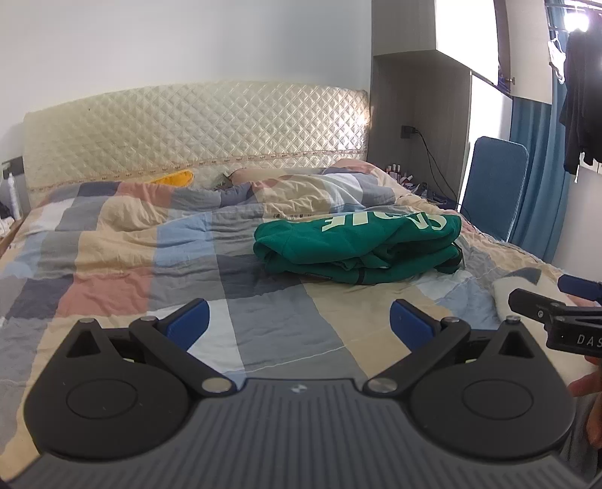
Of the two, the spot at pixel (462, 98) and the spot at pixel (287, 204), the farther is the spot at pixel (462, 98).
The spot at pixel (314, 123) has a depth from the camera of 130.8 centimeters.
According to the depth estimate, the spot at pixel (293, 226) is 63.7 centimeters from the camera.
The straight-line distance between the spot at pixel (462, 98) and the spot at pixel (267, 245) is 142.9 centimeters.
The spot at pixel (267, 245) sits 55.8 centimeters from the camera.
